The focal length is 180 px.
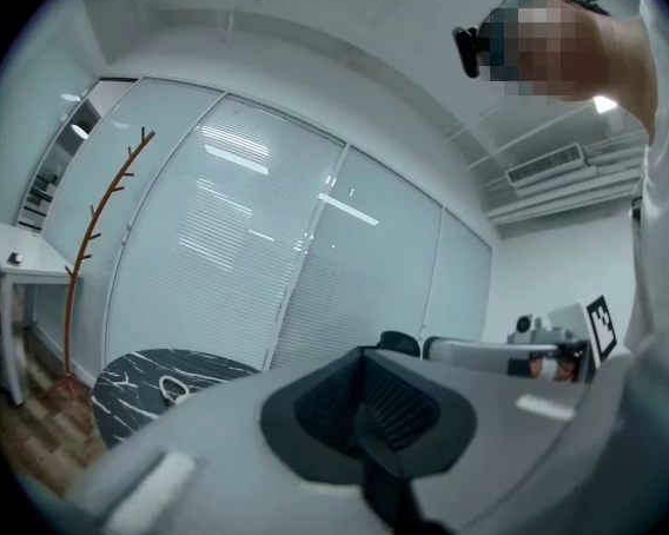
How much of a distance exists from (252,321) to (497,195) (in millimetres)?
3313

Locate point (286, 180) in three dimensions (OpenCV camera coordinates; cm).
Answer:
(-32.6, -57.7, 110.7)

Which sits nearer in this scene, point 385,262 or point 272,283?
point 272,283

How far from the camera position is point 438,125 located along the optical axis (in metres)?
1.664

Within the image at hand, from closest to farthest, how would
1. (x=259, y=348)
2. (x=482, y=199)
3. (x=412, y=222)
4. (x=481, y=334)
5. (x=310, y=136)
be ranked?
(x=259, y=348) → (x=310, y=136) → (x=412, y=222) → (x=481, y=334) → (x=482, y=199)

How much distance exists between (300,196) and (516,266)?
8.886ft

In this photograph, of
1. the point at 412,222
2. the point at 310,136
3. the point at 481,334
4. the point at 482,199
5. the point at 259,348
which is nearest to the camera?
the point at 259,348

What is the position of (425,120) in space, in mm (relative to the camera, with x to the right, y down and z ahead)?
(1089, -1822, 1634)

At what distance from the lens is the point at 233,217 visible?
0.988 meters

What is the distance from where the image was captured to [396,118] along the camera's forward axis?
1467 mm

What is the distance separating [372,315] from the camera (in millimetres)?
1230

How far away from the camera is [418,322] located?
1.362 meters

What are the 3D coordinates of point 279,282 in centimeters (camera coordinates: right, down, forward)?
(-33.1, 8.9, 105.6)

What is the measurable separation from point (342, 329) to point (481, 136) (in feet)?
8.294

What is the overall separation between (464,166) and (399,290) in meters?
2.033

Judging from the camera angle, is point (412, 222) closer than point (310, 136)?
No

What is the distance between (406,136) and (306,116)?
104.0 centimetres

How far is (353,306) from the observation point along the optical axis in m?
1.189

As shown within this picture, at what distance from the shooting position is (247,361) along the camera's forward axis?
0.943 m

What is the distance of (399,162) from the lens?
1.425 m

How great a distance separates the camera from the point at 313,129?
3.896 feet

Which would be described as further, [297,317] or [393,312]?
[393,312]

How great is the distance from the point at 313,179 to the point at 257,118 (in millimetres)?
683
